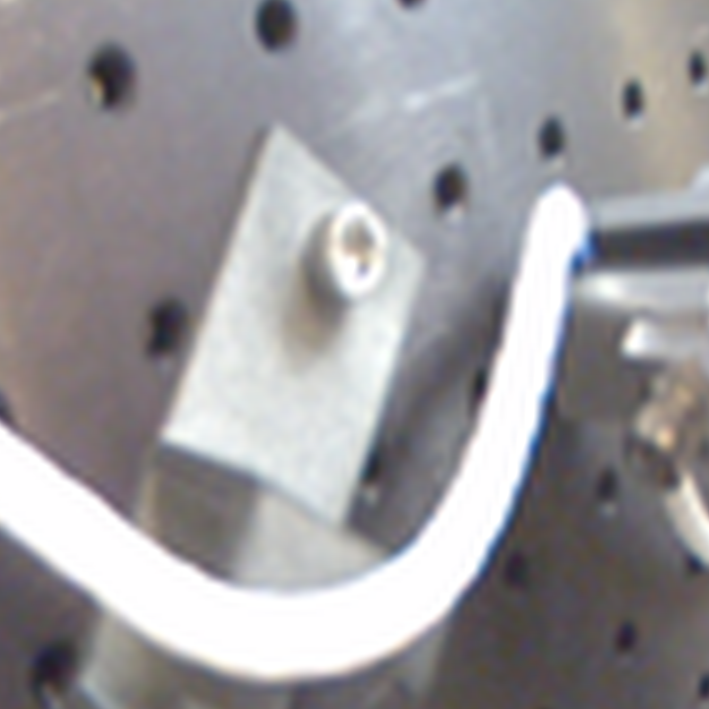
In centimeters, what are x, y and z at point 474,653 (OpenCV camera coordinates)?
(1.9, 3.6, 13.9)

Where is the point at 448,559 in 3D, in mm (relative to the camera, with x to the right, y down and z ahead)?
(10, 17, 99)

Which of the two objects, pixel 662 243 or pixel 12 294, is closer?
pixel 12 294

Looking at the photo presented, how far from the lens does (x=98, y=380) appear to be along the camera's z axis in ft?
0.337

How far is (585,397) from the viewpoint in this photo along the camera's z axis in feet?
0.410

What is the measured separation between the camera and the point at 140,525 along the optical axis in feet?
0.346

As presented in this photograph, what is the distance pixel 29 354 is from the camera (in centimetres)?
9.8

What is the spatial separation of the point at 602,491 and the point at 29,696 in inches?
4.11

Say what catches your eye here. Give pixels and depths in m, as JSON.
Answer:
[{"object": "grey clip", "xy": [294, 328], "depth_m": 0.115}]

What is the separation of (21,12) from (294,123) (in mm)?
38

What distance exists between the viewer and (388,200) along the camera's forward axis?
126mm

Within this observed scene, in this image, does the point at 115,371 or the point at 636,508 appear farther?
the point at 636,508

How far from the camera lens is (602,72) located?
0.501 ft

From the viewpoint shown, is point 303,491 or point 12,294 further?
point 303,491

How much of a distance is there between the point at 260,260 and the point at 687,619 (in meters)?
0.113

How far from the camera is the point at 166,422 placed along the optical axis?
0.107 metres

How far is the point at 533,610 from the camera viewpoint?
0.481 feet

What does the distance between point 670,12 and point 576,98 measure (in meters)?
0.034
